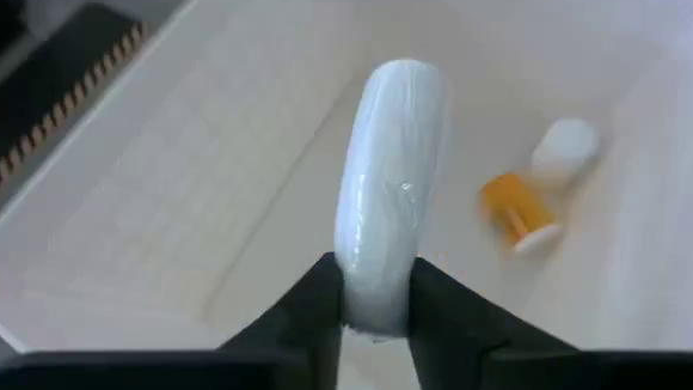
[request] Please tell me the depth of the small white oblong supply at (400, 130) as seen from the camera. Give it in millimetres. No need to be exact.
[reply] It's about 97 millimeters away.
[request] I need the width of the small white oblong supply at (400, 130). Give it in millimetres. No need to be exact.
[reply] I'd estimate 22 millimeters.
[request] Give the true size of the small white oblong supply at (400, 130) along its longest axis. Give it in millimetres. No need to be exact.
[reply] 71 millimeters, roughly.
